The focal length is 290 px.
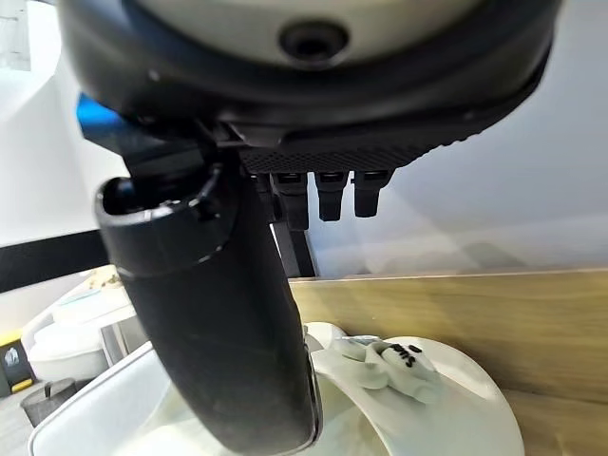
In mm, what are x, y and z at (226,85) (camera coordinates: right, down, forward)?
(-12, -23, 44)

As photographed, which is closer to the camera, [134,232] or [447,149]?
[134,232]

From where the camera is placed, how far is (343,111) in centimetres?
4.9

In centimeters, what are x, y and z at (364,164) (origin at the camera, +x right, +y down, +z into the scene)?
(1.6, -1.9, 7.5)

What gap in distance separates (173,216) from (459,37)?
0.050 m

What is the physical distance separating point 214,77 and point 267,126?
0.037 feet

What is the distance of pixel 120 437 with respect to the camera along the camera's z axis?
165mm

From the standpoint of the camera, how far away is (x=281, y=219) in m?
0.218

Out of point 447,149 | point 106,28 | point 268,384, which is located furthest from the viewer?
point 447,149

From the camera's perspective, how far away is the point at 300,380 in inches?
2.77

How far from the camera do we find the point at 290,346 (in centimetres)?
6.5

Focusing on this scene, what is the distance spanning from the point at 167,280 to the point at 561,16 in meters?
0.222

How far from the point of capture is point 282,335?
63mm

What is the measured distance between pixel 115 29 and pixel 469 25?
0.050m

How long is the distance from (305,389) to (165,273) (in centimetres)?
4.7

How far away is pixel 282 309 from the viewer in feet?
0.207

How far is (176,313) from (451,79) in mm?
62

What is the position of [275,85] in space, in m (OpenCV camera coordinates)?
(-0.004, -0.024, 0.045)

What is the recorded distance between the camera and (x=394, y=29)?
40mm

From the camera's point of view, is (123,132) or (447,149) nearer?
(123,132)

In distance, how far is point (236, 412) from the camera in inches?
2.62

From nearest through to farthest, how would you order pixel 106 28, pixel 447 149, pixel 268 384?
pixel 106 28, pixel 268 384, pixel 447 149
